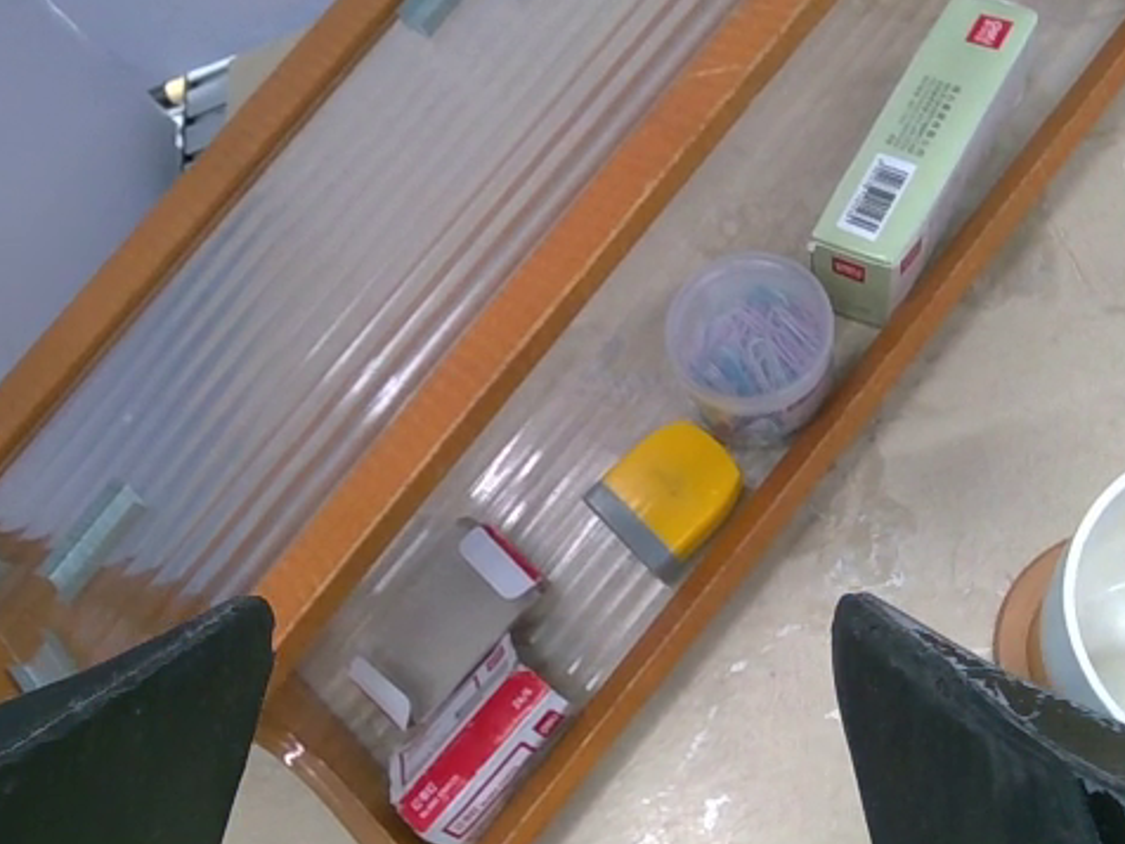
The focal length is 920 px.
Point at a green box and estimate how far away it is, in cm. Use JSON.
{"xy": [875, 242], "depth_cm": 32.2}
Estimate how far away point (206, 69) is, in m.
0.582
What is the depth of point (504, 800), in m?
0.330
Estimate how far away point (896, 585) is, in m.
0.336
